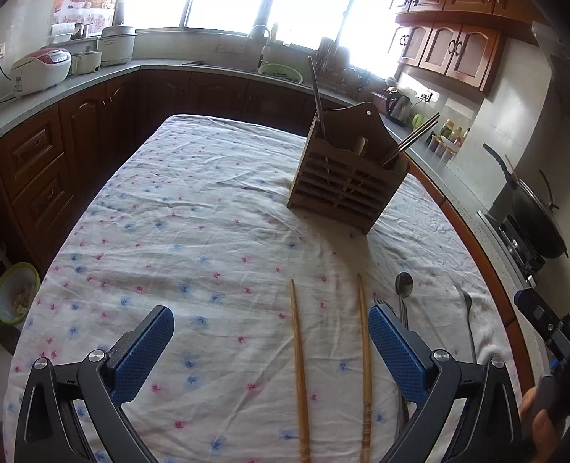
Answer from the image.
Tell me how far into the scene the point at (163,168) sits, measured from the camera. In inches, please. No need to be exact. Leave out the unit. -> 14
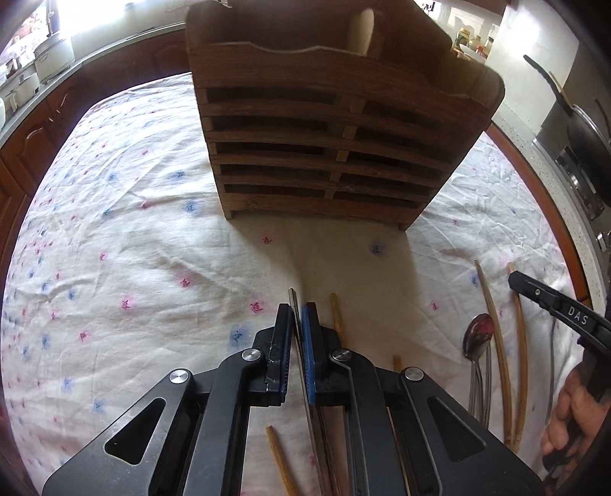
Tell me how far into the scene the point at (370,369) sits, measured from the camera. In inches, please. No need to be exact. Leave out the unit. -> 3
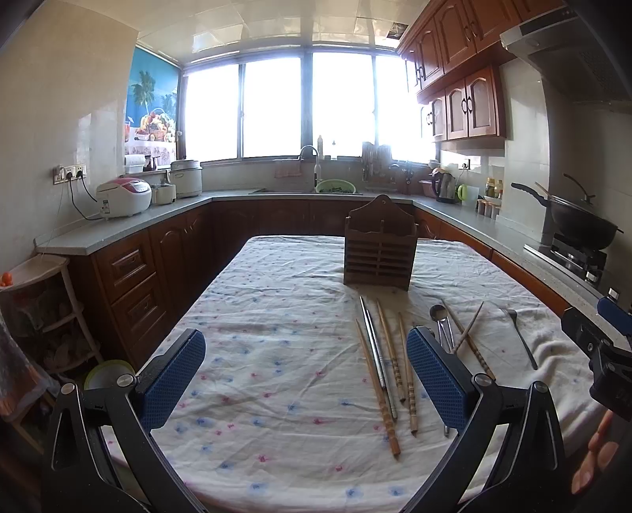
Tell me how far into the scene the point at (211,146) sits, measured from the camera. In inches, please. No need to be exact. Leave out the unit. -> 89
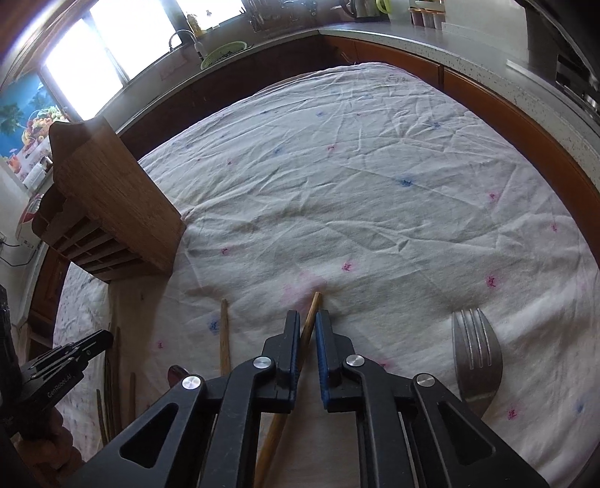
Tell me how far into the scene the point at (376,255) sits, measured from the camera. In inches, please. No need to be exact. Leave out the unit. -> 5
